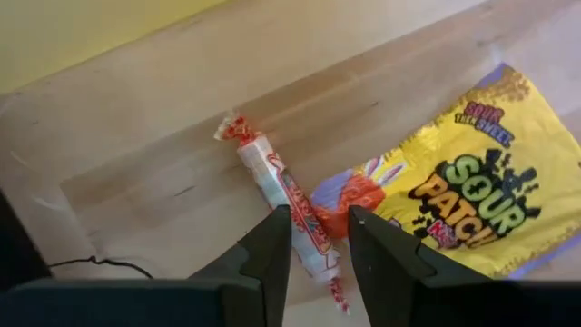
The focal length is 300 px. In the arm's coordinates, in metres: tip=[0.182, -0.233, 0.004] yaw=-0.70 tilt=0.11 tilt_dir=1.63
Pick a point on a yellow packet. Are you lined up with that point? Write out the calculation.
Yellow packet: pixel (458, 197)
Going straight down, the gripper lands at: (320, 217)
Error right in the picture ≈ 0.050 m
Error up in the picture ≈ 0.008 m
Picture right, in the arm's axes = (cos(yaw), sin(yaw)) = (cos(-0.70), sin(-0.70)) = (0.765, -0.644)
Picture up, in the arm's axes = (-sin(yaw), cos(yaw)) = (0.644, 0.765)
Move = error right × picture right + error up × picture up = 0.050 × (0.765, -0.644) + 0.008 × (0.644, 0.765) = (0.043, -0.026) m
New position = tip + move = (0.182, -0.233) + (0.043, -0.026) = (0.225, -0.259) m
Distance to move = √(0.043² + (-0.026)²) = 0.050 m
Lined up (within 0.02 m)? 0.050 ≥ 0.02, so no
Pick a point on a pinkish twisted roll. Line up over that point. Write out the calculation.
Pinkish twisted roll: pixel (289, 202)
Going straight down, the gripper lands at: (320, 217)
Error right in the picture ≈ -0.012 m
Error up in the picture ≈ 0.006 m
Picture right, in the arm's axes = (cos(yaw), sin(yaw)) = (cos(-0.70), sin(-0.70)) = (0.765, -0.644)
Picture up, in the arm's axes = (-sin(yaw), cos(yaw)) = (0.644, 0.765)
Move = error right × picture right + error up × picture up = -0.012 × (0.765, -0.644) + 0.006 × (0.644, 0.765) = (-0.005, 0.012) m
New position = tip + move = (0.182, -0.233) + (-0.005, 0.012) = (0.177, -0.221) m
Distance to move = √((-0.005)² + 0.012²) = 0.013 m
Lined up already (within 0.02 m)? 0.013 < 0.02, so yes
